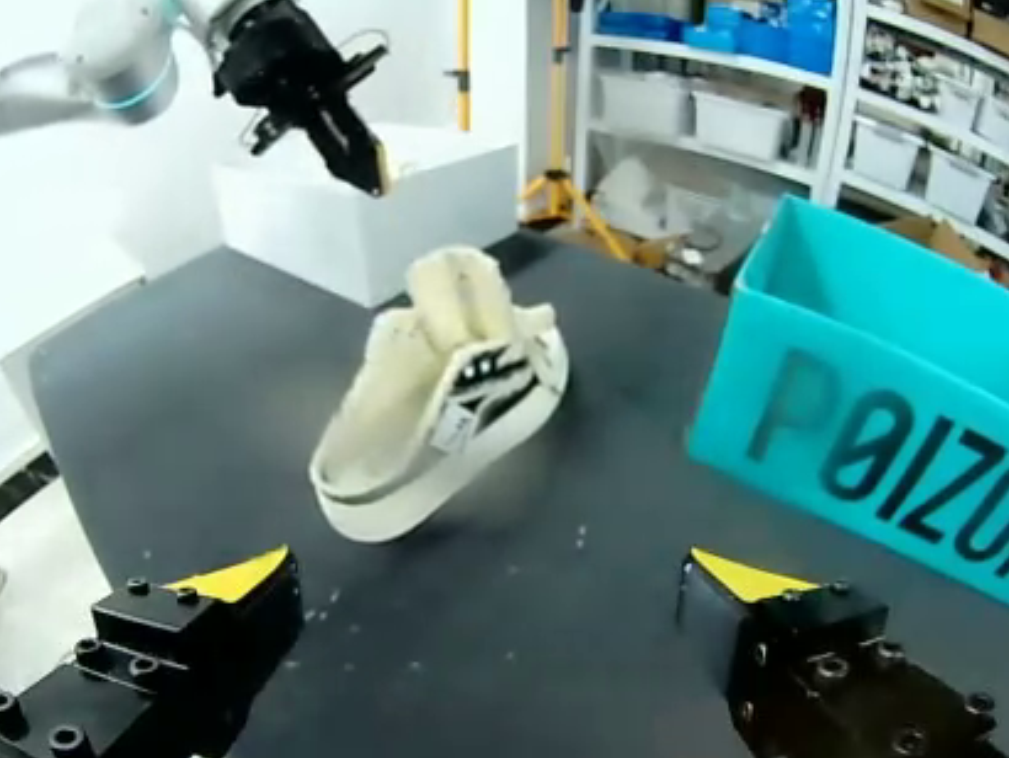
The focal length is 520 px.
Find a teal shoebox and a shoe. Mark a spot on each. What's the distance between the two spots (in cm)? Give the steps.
Teal shoebox: pixel (889, 392), depth ~ 26.4 cm
Shoe: pixel (461, 380), depth ~ 35.3 cm
Offset across the image ~ 27.5 cm
Depth offset = 35.3 - 26.4 = 8.9 cm
Straight-line distance = sqrt(offset across the image**2 + depth offset**2) = sqrt(27.5**2 + 8.9**2) = 28.9 cm
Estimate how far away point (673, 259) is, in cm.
182.2
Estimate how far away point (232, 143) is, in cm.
138.8
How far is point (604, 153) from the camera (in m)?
2.48
